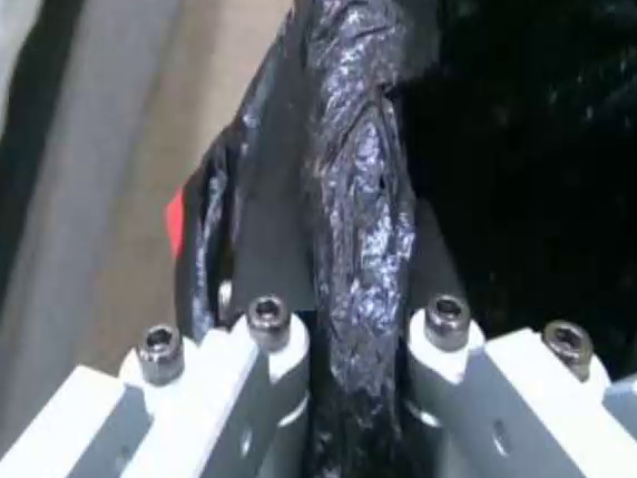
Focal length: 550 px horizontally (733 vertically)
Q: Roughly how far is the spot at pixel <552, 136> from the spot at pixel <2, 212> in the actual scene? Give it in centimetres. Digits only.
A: 34.2
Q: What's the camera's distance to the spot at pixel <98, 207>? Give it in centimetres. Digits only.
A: 53.3
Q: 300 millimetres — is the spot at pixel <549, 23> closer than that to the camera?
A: yes
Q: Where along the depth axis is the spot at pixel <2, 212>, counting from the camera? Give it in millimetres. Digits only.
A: 362
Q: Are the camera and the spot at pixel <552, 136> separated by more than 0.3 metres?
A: no
